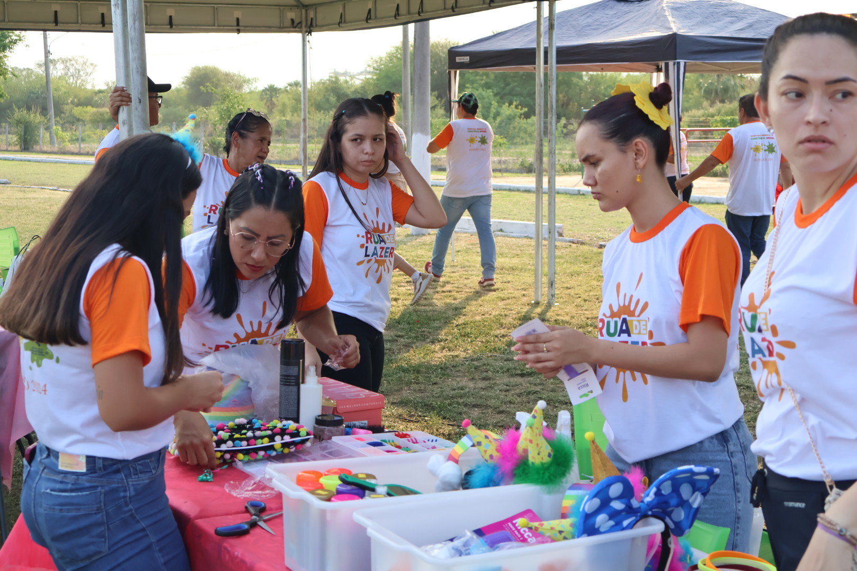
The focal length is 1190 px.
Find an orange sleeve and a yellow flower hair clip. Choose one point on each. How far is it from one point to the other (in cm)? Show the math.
Orange sleeve: at (709, 276), depth ≈ 199.5 cm
Yellow flower hair clip: at (646, 103), depth ≈ 212.6 cm
Gap across the image ≈ 31.9 cm
Depth gap = 212.6 − 199.5 = 13.1 cm
Distance = √(gap across the image² + depth gap²) = √(31.9² + 13.1²) = 34.5 cm
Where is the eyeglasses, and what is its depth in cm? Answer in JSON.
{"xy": [269, 244], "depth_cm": 250.0}
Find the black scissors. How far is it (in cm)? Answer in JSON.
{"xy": [249, 523], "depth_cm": 202.8}
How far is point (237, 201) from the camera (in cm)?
252.4
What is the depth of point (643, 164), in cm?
212.2
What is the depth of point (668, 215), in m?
2.09
